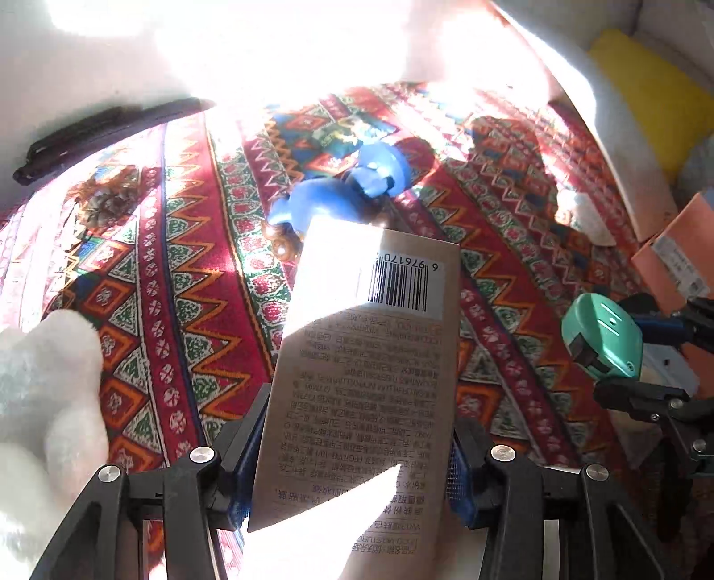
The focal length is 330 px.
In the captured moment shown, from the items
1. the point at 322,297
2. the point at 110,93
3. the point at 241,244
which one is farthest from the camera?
the point at 110,93

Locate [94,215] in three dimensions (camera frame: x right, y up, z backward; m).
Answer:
(-0.237, 0.077, -0.226)

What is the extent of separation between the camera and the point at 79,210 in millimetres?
228

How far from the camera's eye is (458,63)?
18.60 inches

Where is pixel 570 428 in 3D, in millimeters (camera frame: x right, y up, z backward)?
(145, -87, -183)

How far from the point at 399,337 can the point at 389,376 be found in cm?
1.1

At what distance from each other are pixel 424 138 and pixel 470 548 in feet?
1.181

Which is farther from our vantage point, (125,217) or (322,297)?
(125,217)

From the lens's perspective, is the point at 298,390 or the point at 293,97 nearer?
the point at 298,390

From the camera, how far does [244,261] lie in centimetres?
21.9

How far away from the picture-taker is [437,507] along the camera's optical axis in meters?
0.068

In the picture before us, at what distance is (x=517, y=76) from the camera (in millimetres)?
413

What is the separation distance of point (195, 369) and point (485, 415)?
17.5 centimetres

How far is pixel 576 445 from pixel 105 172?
47.8 centimetres

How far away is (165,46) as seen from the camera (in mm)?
280

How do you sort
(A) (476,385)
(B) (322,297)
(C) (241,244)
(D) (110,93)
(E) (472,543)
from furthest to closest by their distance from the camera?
1. (D) (110,93)
2. (C) (241,244)
3. (A) (476,385)
4. (E) (472,543)
5. (B) (322,297)

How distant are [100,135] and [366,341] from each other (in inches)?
18.21

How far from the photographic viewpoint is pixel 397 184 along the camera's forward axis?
0.234 m

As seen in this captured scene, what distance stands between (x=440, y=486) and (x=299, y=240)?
0.636 feet

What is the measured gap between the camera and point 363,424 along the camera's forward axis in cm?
7.6

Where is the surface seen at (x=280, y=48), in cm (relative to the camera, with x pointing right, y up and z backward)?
(-10.8, 35.5, -36.4)

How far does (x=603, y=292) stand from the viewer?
0.812ft

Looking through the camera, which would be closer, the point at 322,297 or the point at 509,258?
the point at 322,297
